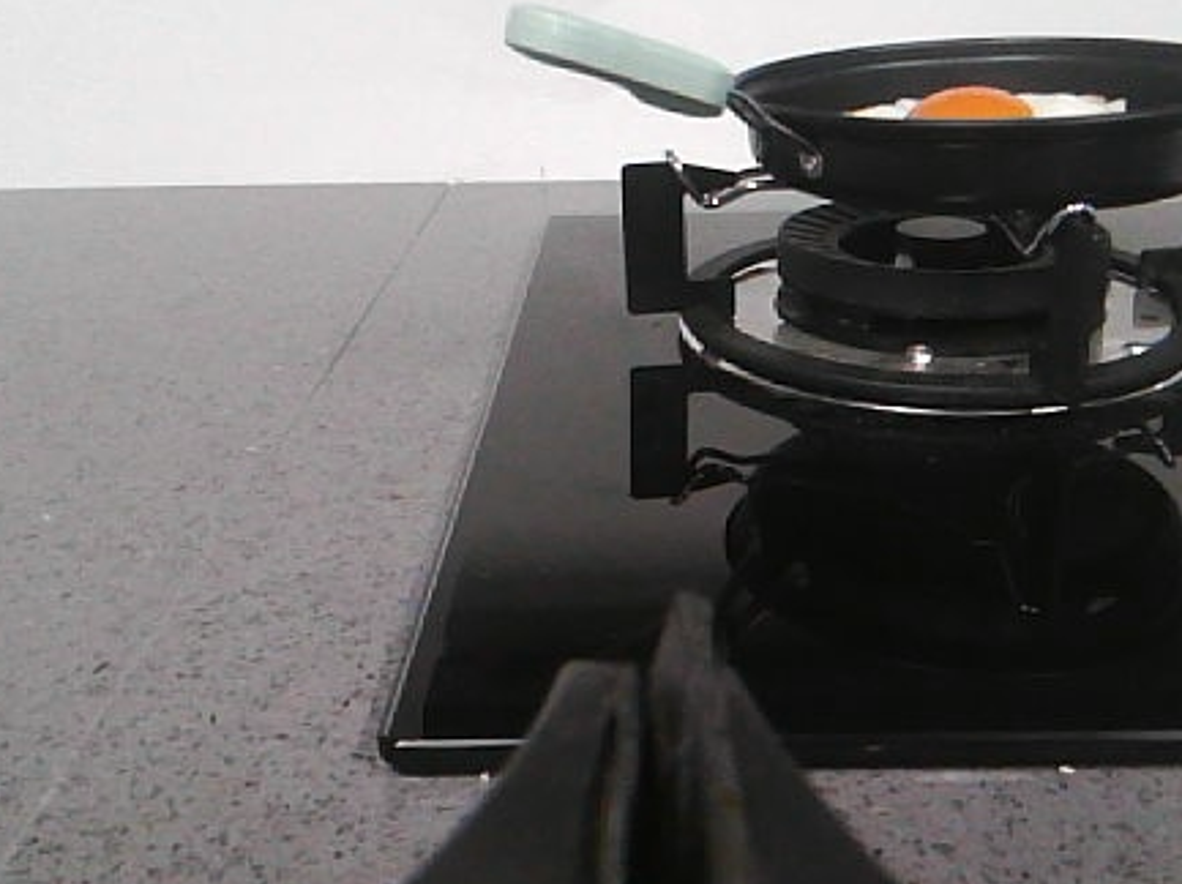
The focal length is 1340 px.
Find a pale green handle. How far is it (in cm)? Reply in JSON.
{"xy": [612, 53], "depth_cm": 34.9}
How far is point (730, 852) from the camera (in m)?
0.087
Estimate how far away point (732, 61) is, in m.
0.693
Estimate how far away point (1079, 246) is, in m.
0.358
